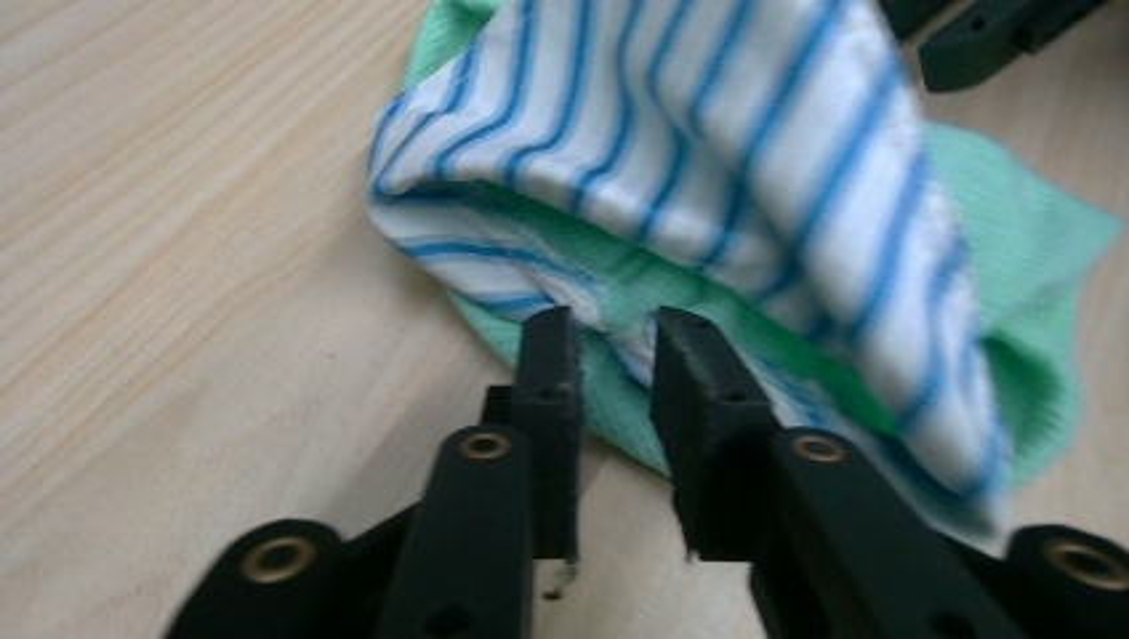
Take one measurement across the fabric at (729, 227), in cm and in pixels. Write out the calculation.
True size ≈ 17.9 cm
Endpoints: (374, 155), (1073, 298)
Size in the image = √((1073 − 374)² + (298 − 155)²) = 713 px
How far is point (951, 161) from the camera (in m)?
0.138
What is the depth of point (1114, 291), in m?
0.163
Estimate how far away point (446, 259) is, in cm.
13.1
